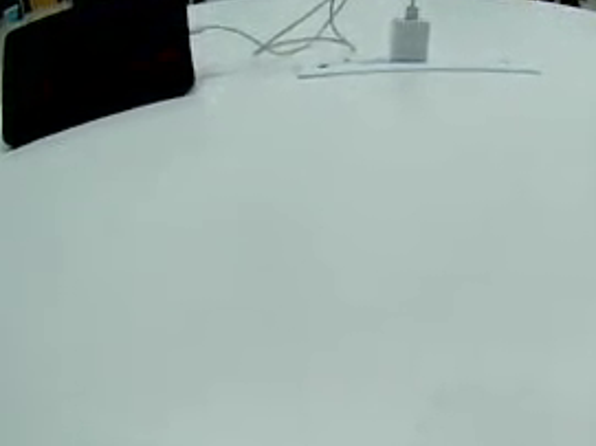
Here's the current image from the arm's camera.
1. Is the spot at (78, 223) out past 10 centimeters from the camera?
yes
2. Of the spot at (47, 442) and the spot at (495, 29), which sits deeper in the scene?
the spot at (495, 29)
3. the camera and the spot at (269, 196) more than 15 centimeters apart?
yes
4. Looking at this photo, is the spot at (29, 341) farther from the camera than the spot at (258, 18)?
no
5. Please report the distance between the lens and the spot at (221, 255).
27.1 centimeters
